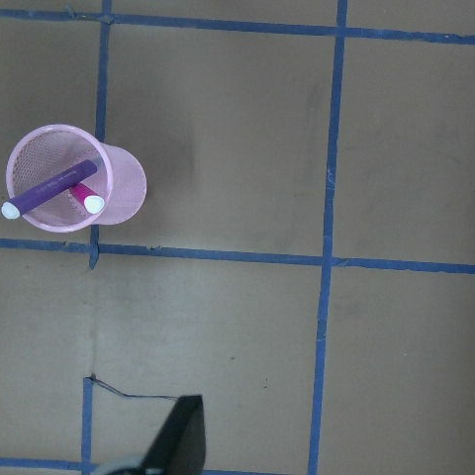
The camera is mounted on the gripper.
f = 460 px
gripper advance to level with the purple pen at (x=47, y=188) (centimeters)	24
gripper advance to level with the cup at (x=127, y=183) (centimeters)	27
gripper advance to level with the pink pen at (x=85, y=196) (centimeters)	25
Wrist-cam up/down from the gripper's centerline toward the pink pen at (x=85, y=196)	up
vertical fingertip jog to the purple pen at (x=47, y=188) in wrist frame (centimeters)	up: 7
the cup at (x=127, y=183) offset left or right of the fingertips (centimeters)	left: 18
hand-cam up/down offset from the gripper axis to the cup at (x=127, y=183) (centimeters)	up: 8
